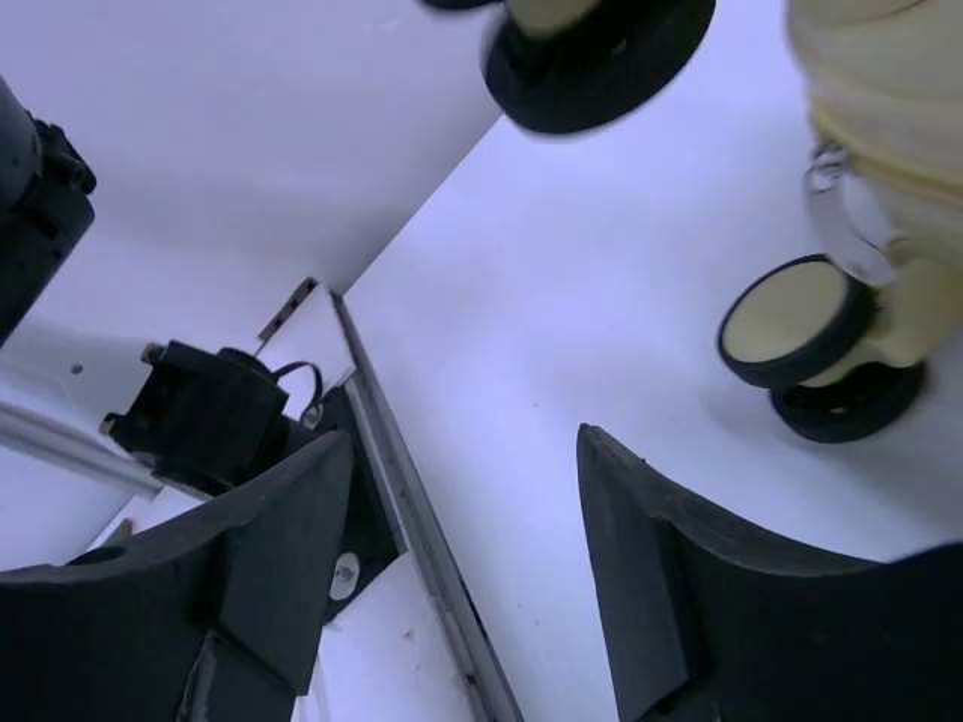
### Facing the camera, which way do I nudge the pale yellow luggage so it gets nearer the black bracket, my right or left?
right

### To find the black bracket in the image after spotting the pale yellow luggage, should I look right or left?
left

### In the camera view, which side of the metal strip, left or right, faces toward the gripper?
right

